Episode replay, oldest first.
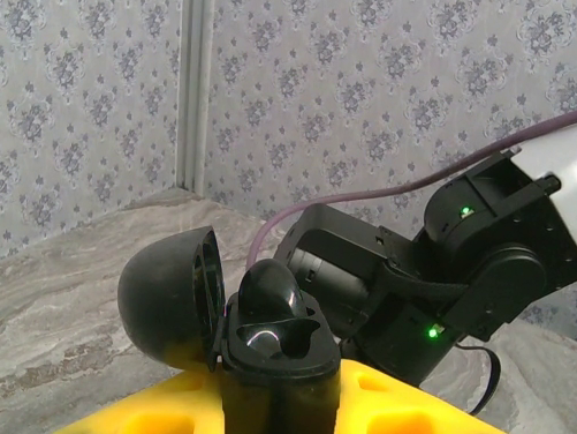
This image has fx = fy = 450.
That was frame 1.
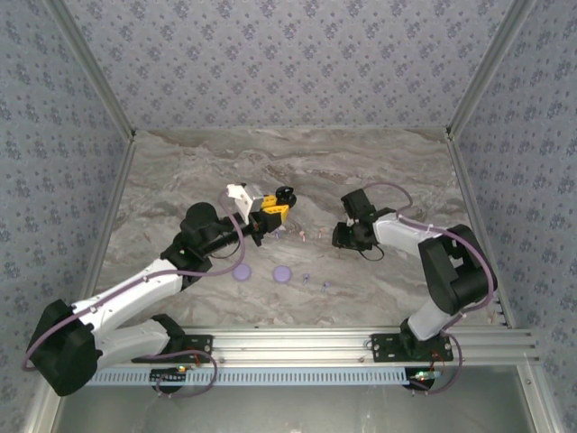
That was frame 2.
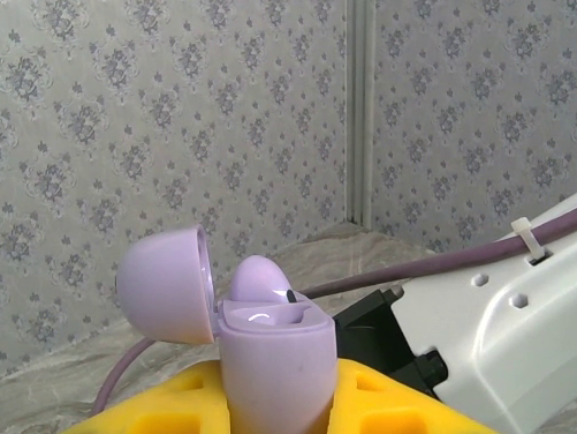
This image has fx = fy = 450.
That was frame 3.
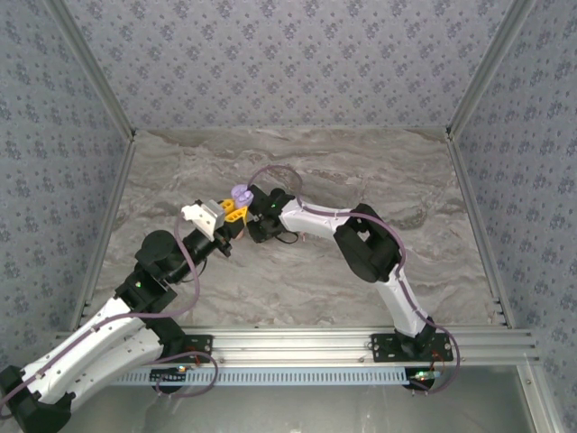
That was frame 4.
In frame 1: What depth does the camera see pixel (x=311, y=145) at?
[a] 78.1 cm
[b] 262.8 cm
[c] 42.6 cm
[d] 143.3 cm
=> [a] 78.1 cm
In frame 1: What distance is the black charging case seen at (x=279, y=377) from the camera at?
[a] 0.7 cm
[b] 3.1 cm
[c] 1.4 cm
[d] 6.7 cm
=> [d] 6.7 cm
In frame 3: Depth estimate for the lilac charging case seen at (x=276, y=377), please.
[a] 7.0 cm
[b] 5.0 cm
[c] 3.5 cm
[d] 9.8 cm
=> [a] 7.0 cm
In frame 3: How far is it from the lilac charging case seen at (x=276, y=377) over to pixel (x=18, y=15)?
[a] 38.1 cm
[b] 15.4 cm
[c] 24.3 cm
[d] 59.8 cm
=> [d] 59.8 cm
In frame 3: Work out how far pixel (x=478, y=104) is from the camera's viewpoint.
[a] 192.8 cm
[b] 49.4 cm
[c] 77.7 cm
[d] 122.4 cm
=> [c] 77.7 cm
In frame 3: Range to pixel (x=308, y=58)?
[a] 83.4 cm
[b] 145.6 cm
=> [a] 83.4 cm
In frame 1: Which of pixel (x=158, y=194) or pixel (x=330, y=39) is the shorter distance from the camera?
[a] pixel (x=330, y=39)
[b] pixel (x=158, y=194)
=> [a] pixel (x=330, y=39)
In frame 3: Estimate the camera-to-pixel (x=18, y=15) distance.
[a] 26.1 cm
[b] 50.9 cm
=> [b] 50.9 cm
